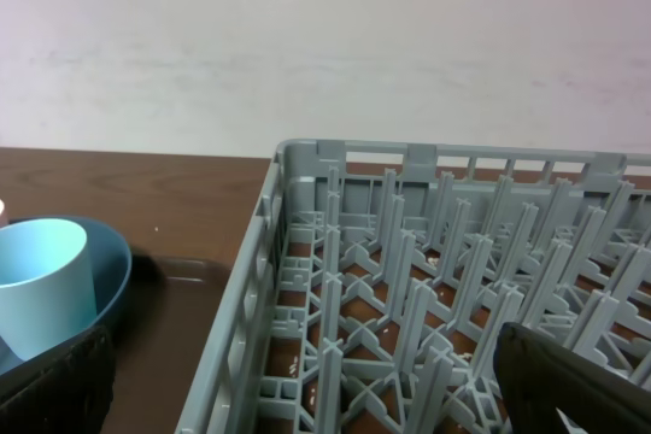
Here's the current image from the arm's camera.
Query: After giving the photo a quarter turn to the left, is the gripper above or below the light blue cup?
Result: above
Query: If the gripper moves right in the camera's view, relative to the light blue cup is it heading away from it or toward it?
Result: away from it
